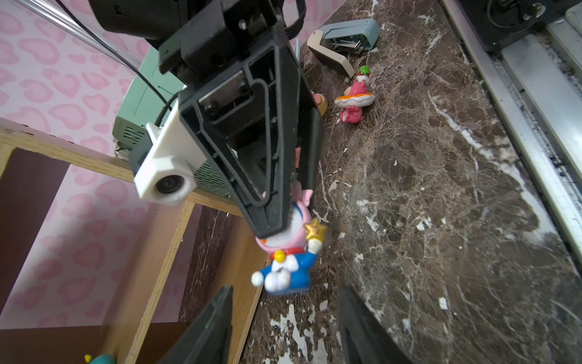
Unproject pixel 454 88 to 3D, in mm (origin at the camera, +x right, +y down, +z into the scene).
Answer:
(192, -98, 230)

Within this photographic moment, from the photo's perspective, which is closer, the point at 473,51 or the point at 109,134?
the point at 473,51

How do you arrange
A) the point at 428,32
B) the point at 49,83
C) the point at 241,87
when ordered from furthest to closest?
the point at 49,83 → the point at 428,32 → the point at 241,87

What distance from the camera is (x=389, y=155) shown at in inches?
10.25

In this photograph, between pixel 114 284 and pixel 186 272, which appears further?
pixel 186 272

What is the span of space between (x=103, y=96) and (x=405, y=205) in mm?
834

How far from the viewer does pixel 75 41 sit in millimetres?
602

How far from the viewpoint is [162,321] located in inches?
21.83

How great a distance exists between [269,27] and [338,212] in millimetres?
235

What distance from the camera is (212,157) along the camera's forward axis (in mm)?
103

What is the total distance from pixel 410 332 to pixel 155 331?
1.693ft

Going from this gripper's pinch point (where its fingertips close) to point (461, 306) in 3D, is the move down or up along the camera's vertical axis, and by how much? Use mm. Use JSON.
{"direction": "down", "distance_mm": 48}

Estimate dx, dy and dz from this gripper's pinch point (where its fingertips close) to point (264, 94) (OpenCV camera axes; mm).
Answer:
(-10, -90, 4)

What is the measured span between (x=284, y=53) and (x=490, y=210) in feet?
0.699

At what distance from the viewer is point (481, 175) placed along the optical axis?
188 millimetres

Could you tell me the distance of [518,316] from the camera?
0.485 feet

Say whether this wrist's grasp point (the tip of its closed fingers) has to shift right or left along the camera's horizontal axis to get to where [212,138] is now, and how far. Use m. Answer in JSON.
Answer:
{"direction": "left", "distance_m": 0.037}

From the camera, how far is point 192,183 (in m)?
0.163

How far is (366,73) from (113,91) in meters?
0.753

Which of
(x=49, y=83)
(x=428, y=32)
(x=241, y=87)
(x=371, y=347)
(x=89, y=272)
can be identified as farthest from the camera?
(x=49, y=83)

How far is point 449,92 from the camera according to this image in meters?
0.233

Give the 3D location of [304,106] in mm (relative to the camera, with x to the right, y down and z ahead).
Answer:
(13, -46, 134)

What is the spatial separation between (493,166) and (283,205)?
215 mm

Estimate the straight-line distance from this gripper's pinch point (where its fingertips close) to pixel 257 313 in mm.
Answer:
298

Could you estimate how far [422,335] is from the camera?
0.182 metres

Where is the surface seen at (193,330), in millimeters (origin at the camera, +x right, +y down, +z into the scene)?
(-30, 46, 67)
